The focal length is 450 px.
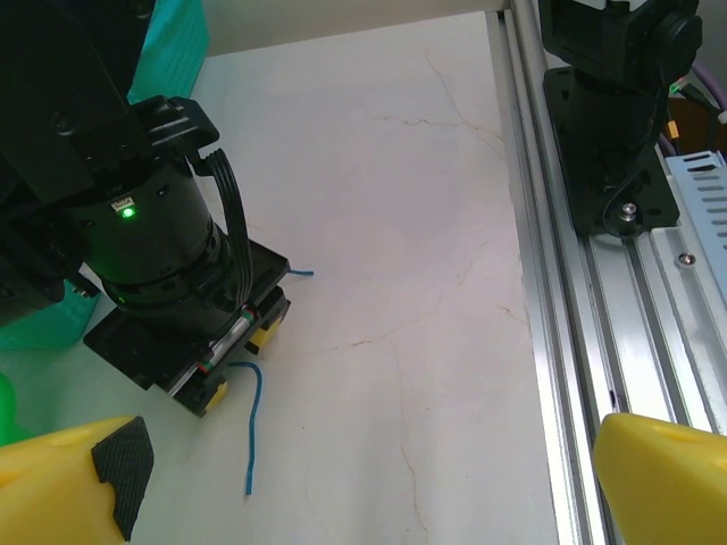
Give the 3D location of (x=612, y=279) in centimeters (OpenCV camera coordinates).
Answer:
(17.4, 0.6, 31.0)

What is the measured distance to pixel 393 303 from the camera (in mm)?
334

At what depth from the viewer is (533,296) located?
1.034 feet

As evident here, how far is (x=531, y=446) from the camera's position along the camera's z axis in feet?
0.861

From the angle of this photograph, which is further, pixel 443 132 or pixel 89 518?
pixel 443 132

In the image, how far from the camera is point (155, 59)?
0.444 m

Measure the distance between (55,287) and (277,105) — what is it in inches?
15.18

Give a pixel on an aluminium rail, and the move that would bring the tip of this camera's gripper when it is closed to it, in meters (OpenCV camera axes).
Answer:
(545, 284), offset (0.129, -0.026, 0.227)

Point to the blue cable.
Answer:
(251, 424)

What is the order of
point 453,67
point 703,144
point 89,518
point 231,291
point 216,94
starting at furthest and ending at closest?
point 216,94
point 453,67
point 703,144
point 231,291
point 89,518

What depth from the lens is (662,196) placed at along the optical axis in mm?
329

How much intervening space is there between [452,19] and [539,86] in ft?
0.537

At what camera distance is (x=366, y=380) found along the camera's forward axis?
30.5 centimetres

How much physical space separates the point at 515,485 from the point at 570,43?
0.929 ft

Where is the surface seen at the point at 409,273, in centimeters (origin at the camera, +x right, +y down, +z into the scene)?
(3.5, 0.1, 34.7)

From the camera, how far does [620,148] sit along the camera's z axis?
35.0cm

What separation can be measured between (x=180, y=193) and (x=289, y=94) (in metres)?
0.368

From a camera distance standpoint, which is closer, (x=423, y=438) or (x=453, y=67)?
(x=423, y=438)

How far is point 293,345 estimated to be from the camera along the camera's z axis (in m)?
0.332
